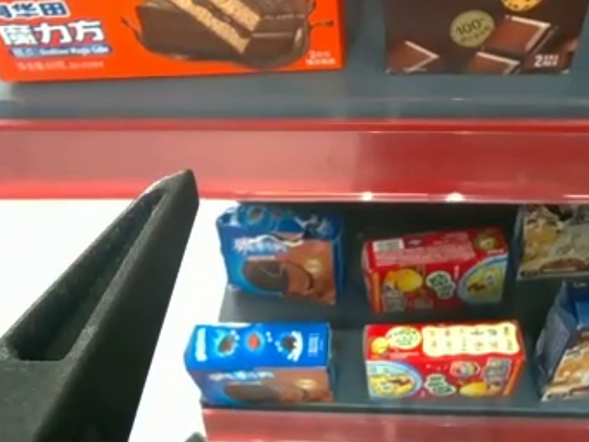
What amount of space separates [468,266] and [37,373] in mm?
549

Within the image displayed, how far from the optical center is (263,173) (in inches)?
10.94

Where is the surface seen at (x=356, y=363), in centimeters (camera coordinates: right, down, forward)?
(6.9, 15.1, 60.0)

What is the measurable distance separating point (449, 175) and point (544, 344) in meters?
0.347

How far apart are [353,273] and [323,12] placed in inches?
17.49

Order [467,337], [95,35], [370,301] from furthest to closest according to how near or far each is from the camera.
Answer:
[370,301]
[467,337]
[95,35]

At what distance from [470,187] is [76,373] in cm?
21.6

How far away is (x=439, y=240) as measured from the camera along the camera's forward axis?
596 mm

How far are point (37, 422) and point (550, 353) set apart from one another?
529 mm

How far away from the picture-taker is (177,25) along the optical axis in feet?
0.873

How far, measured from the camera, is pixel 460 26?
0.246 metres

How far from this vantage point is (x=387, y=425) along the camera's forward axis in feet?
1.882

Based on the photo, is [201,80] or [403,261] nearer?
[201,80]

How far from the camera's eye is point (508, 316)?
0.613m

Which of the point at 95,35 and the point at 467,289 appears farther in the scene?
the point at 467,289

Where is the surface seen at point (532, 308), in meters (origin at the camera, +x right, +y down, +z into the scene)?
(0.273, 0.099, 0.616)

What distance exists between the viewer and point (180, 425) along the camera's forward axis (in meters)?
1.118

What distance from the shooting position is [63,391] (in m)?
0.080

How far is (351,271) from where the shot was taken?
0.669 metres

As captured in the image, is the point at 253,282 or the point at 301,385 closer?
the point at 301,385

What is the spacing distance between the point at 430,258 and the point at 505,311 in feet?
0.391

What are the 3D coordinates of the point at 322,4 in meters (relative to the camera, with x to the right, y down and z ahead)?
(0.013, -0.096, 0.252)

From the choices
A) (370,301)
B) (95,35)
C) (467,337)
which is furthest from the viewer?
(370,301)
